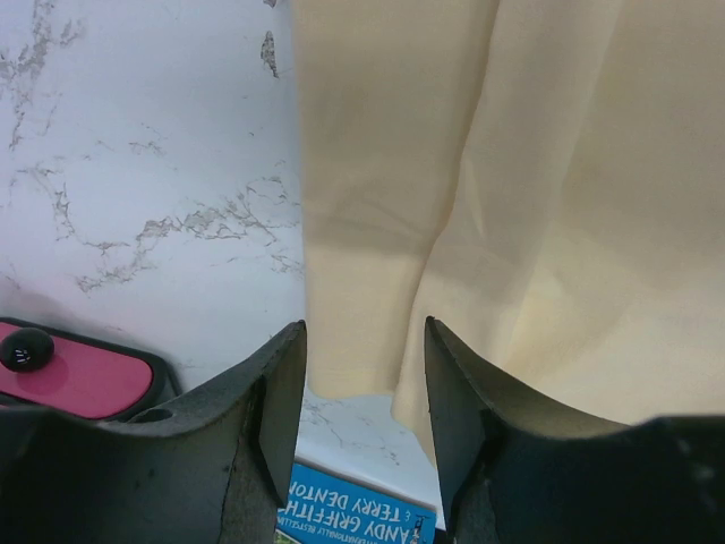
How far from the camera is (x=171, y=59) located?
18.4 centimetres

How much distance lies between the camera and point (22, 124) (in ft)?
0.757

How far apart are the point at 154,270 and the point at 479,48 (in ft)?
0.711

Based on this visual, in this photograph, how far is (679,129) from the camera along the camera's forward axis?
0.143 m

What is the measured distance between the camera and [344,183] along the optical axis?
0.187m

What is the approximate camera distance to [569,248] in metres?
0.175

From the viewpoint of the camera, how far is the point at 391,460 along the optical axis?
304 mm

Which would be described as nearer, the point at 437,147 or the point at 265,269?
the point at 437,147

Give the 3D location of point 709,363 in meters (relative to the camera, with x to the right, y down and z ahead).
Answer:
(0.146, 0.038, 0.188)

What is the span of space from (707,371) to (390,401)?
6.26 inches

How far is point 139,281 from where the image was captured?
0.906 feet

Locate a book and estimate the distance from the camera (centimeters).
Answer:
(360, 520), 31.4 centimeters

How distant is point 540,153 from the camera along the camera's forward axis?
0.146 meters

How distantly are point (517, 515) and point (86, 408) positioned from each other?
0.299 metres

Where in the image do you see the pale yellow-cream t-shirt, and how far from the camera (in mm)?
[510, 204], 157 mm

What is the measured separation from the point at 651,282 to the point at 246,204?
0.180 m

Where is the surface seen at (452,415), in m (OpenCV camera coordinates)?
(0.019, 0.032, 0.100)

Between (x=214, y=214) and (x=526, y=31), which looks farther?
(x=214, y=214)

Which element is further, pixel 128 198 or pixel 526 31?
pixel 128 198
